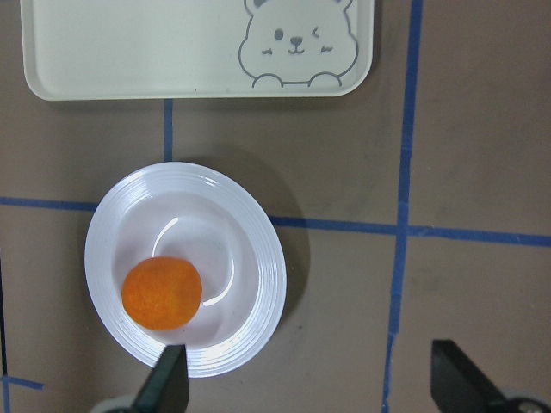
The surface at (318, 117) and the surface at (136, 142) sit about 202 millimeters from each other.
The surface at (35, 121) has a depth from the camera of 468 millimeters.
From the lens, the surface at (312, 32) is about 377 millimeters away.
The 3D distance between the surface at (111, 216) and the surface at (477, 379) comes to 387 millimeters.
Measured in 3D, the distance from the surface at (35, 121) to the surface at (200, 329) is 309 millimeters.
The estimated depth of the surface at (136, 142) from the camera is 439 millimeters.
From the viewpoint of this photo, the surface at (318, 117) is 387 millimeters away.
